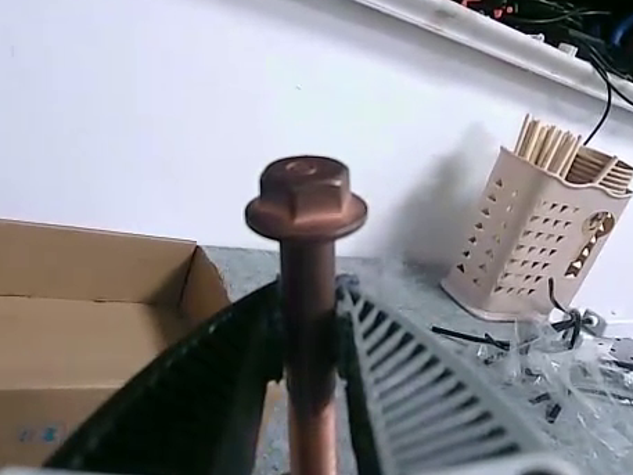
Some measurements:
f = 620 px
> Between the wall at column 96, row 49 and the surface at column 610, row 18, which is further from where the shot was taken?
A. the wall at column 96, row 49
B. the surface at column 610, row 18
B.
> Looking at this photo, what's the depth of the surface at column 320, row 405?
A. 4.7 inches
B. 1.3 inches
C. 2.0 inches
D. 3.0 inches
A.
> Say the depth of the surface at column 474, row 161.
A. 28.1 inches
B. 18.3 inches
A.
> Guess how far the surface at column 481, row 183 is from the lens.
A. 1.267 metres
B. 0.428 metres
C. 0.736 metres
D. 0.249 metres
C.
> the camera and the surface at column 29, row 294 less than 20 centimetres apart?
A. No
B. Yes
A.
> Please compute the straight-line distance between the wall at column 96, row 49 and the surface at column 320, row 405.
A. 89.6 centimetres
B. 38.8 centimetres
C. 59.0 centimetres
B.
